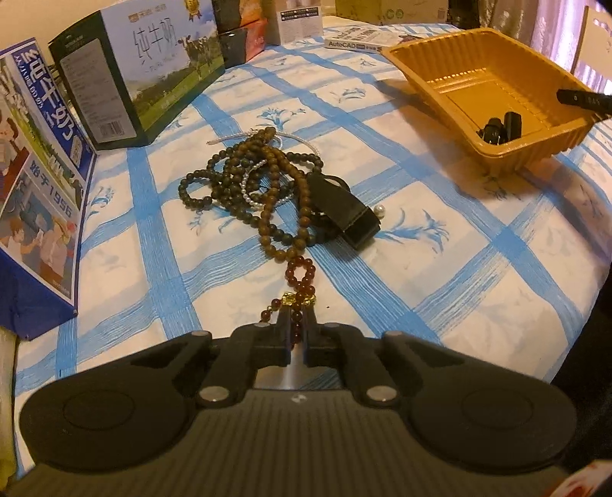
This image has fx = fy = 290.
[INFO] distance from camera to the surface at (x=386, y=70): 0.40 m
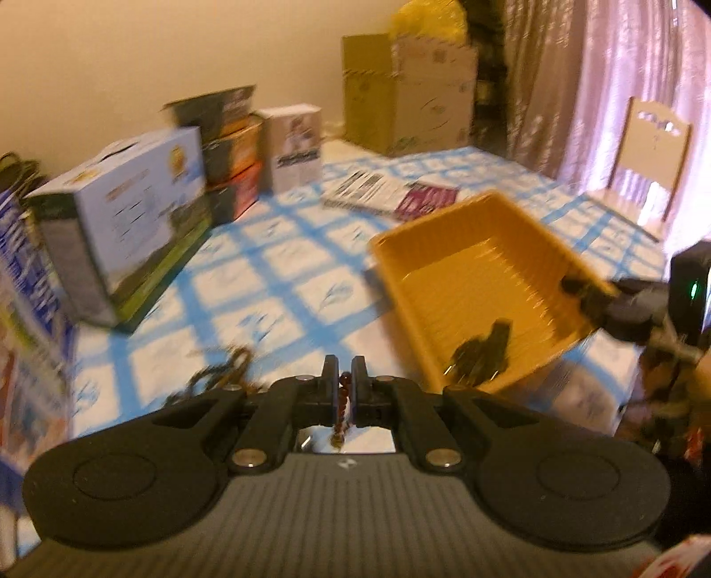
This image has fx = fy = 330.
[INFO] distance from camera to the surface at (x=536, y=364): 0.24 m
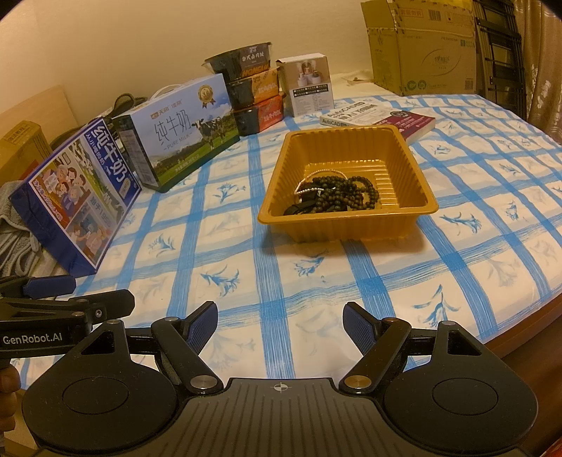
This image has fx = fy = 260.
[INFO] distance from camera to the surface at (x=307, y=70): 0.63 m
